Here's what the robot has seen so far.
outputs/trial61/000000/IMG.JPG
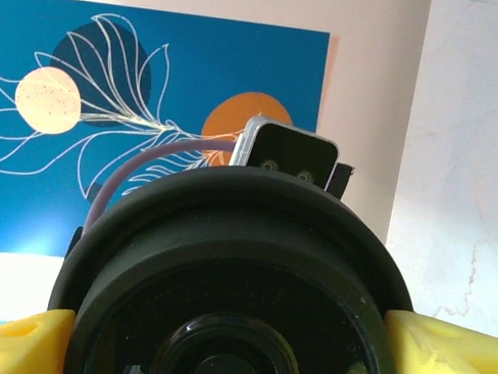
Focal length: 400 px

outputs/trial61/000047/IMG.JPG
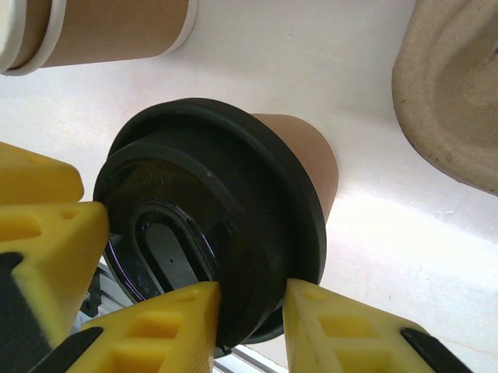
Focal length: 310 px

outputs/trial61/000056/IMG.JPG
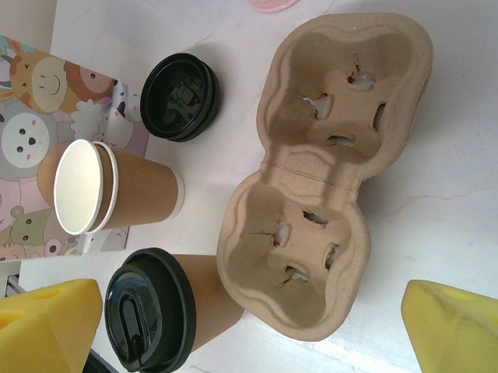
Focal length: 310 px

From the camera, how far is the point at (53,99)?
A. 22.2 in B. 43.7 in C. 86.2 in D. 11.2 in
D.
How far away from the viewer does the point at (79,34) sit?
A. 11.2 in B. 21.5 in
B.
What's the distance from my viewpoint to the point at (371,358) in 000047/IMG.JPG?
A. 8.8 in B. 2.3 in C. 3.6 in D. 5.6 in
B.
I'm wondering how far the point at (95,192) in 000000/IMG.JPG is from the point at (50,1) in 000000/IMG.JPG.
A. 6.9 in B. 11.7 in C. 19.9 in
B.
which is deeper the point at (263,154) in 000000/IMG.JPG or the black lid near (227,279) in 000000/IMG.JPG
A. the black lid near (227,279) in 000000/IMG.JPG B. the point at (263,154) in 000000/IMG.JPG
B.
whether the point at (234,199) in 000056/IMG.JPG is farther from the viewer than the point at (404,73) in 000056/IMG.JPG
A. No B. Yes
B.
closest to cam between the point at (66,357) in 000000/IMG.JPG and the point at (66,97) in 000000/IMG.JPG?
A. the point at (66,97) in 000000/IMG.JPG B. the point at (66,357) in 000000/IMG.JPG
B.
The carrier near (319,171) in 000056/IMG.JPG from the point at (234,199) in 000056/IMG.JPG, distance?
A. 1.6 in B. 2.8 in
B.
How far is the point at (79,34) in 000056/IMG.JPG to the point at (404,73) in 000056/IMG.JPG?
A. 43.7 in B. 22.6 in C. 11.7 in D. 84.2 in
B.
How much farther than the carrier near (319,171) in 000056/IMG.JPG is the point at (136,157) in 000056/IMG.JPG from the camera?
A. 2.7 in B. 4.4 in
B.
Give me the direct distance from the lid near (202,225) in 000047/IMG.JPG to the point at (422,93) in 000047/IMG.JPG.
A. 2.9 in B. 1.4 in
A.
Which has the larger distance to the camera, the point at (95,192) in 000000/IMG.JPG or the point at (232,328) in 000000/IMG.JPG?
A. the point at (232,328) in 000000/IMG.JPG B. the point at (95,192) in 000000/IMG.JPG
B.
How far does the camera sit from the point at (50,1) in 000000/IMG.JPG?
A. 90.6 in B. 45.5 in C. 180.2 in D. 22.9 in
D.
